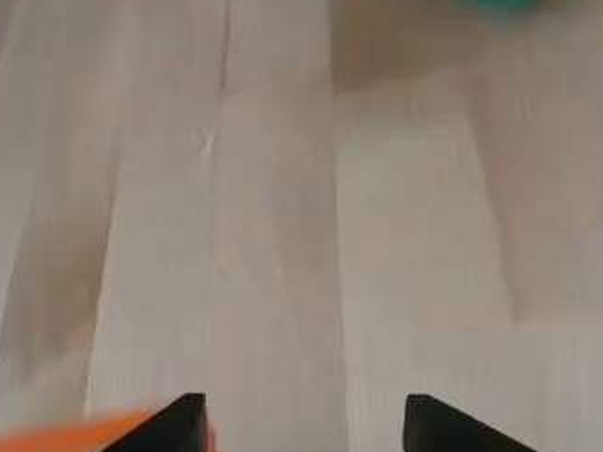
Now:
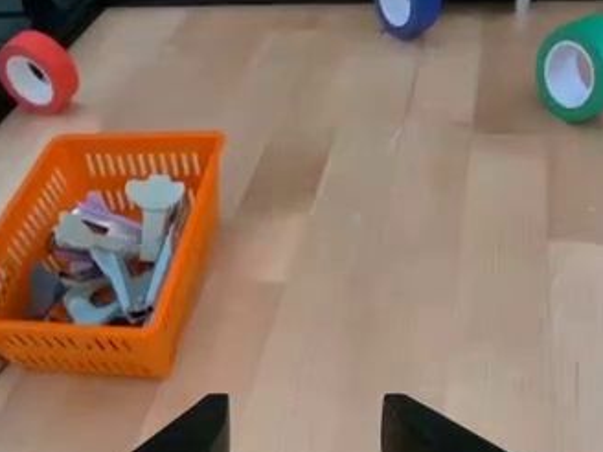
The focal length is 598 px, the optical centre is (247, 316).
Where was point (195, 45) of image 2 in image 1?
out of view
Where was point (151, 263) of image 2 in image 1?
out of view
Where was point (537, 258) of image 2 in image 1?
[496, 376]
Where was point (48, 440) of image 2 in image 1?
out of view
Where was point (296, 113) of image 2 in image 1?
[63, 145]
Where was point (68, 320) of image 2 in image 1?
out of view
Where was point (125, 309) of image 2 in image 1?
out of view
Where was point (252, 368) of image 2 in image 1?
out of view
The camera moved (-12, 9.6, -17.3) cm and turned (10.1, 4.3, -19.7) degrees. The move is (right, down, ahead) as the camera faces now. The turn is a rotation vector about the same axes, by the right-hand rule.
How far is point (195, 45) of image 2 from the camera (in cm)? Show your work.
Match in image 1: out of view, so can't triangulate
Depth ~ 55.1 cm
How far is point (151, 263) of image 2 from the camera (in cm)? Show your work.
Match in image 1: out of view, so can't triangulate
Depth ~ 35.0 cm
